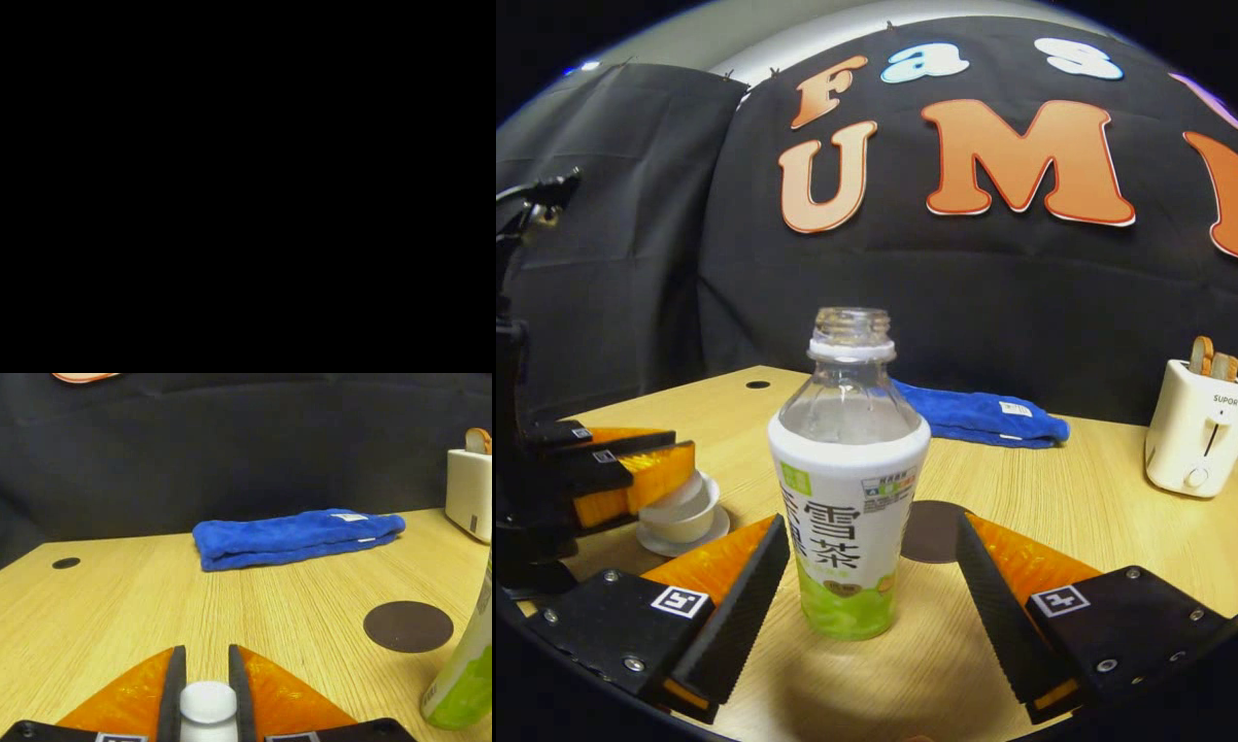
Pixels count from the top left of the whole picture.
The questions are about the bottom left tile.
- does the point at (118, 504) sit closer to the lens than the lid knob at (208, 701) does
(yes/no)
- No.
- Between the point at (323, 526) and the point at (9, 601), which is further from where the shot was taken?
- Comparing the point at (323, 526) and the point at (9, 601), the more distant object is the point at (323, 526).
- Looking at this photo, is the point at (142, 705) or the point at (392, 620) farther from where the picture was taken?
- Of the two, the point at (142, 705) and the point at (392, 620), the farther is the point at (392, 620).
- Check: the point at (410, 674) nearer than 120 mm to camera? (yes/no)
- No.
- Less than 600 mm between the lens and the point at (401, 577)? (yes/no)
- Yes.
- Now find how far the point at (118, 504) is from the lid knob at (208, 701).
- Measured point to point, the lid knob at (208, 701) and the point at (118, 504) are 631 mm apart.
